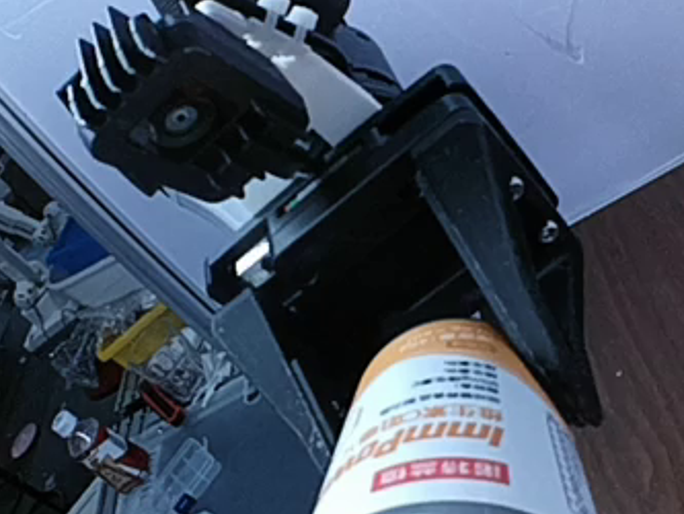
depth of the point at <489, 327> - 0.158 meters
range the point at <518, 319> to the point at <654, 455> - 0.394 meters
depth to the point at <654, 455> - 0.466 meters
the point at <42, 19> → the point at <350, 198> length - 0.567 meters
